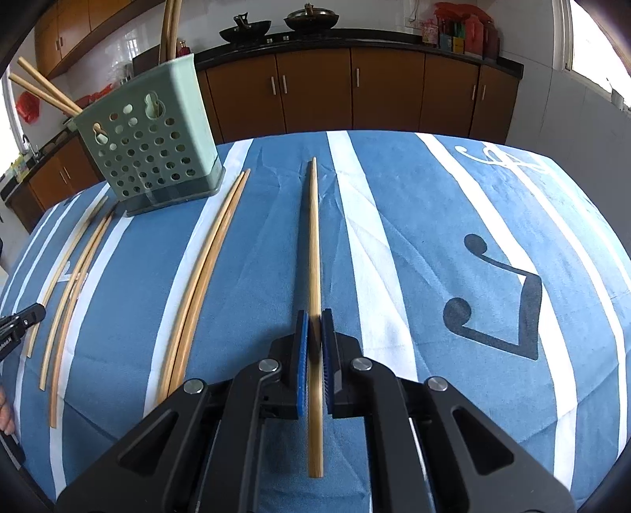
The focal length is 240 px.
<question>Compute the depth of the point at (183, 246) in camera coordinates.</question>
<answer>The photo places the point at (183, 246) at a depth of 18.2cm.</answer>
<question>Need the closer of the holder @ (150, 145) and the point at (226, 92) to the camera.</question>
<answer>Out of the holder @ (150, 145) and the point at (226, 92), closest to the camera is the holder @ (150, 145).</answer>
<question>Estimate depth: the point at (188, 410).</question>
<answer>In camera coordinates, the point at (188, 410) has a depth of 5.4cm.</answer>
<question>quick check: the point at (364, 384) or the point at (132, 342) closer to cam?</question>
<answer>In the depth comparison of the point at (364, 384) and the point at (132, 342), the closer one is the point at (364, 384).</answer>
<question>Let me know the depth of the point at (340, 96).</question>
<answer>Looking through the camera, the point at (340, 96) is about 107.8cm away.</answer>
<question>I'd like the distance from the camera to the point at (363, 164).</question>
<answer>In this image, the depth of the point at (363, 164) is roughly 24.1cm.</answer>
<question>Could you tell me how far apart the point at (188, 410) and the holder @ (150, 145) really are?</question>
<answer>Between the point at (188, 410) and the holder @ (150, 145), the distance is 21.7cm.</answer>
